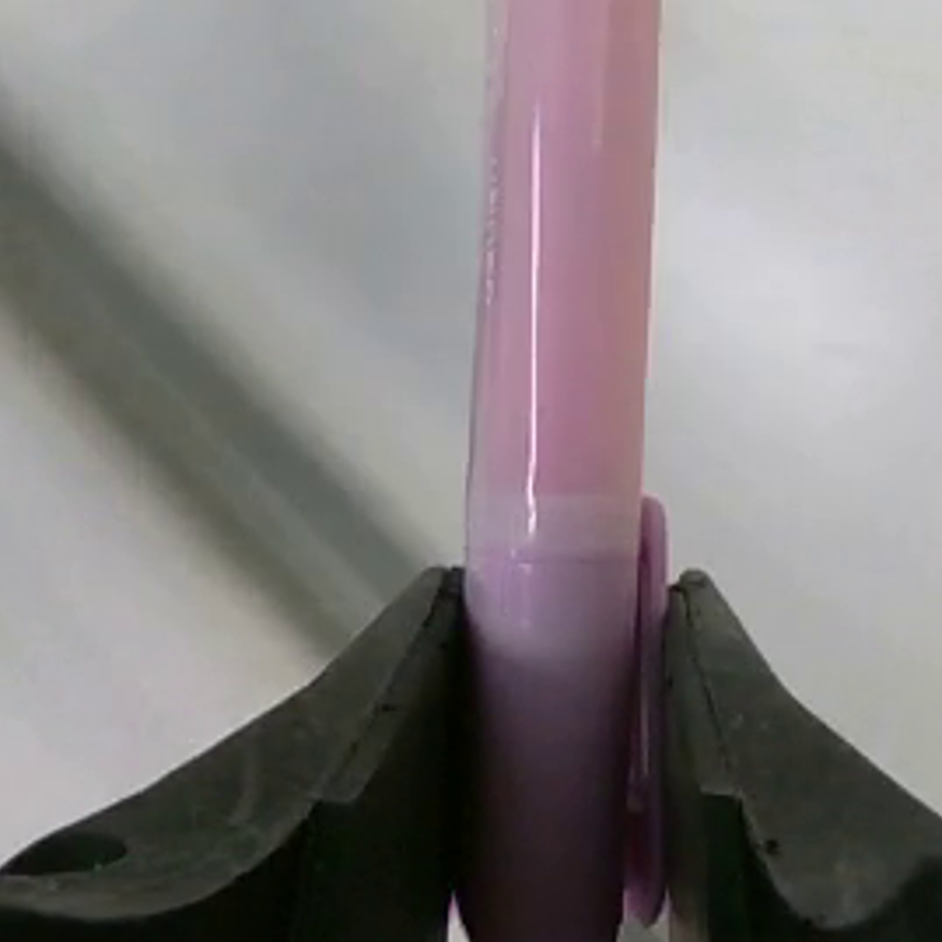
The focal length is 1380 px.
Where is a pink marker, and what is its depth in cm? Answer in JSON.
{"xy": [555, 502], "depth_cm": 12.6}
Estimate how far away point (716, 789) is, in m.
0.09
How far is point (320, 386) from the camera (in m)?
0.41
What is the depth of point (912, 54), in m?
0.29
